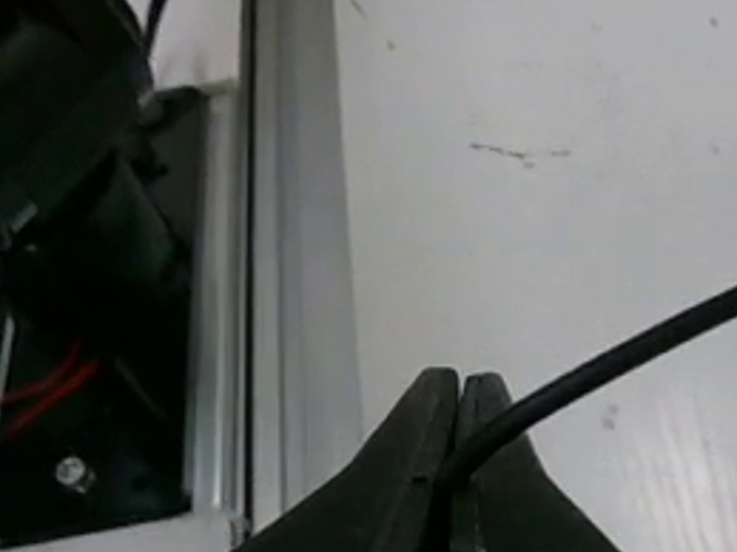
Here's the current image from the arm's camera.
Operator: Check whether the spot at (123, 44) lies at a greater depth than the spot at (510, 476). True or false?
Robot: true
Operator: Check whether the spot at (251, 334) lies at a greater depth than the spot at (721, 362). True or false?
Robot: true
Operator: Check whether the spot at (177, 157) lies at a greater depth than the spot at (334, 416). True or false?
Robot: true
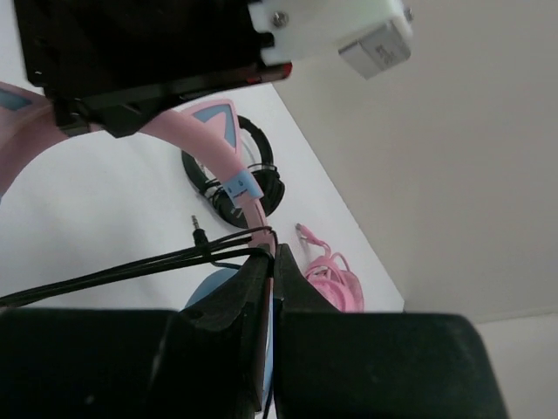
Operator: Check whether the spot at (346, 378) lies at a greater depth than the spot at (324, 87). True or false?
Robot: false
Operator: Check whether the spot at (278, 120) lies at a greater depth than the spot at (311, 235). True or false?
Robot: true
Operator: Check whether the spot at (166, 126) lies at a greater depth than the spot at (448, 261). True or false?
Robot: false
